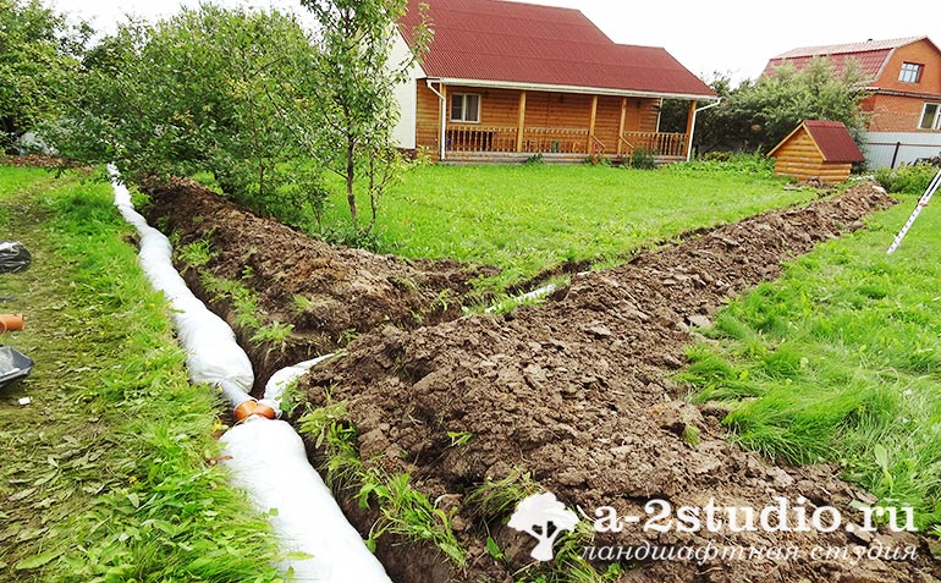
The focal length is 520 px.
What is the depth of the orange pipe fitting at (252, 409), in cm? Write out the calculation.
Edge pixels: (233, 413), (274, 409)
Physical size ≈ 22.5 cm
Size in pixels = √((274 - 233)² + (413 - 409)²) = 41 px
Depth = focal length × physical size / size in pixels = 520 × 22.5 / 41 = 285.4 cm
